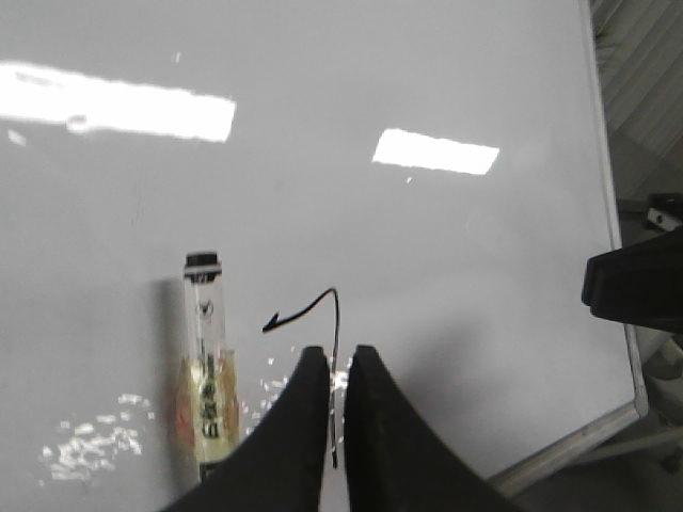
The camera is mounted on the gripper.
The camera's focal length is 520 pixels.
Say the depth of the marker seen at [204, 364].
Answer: From where the picture was taken, the marker seen at [204, 364] is about 20.5 centimeters away.
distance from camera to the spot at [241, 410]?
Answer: The photo places the spot at [241, 410] at a depth of 23.5 centimeters.
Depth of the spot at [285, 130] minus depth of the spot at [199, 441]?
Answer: The difference in camera distance, the spot at [285, 130] minus the spot at [199, 441], is 6.7 centimeters.
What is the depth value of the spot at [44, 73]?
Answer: From the viewpoint of this photo, the spot at [44, 73] is 19.9 centimeters away.
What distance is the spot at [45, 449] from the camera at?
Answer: In this image, the depth of the spot at [45, 449] is roughly 18.6 centimeters.
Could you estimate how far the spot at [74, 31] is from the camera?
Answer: Looking through the camera, the spot at [74, 31] is about 20.7 centimeters away.
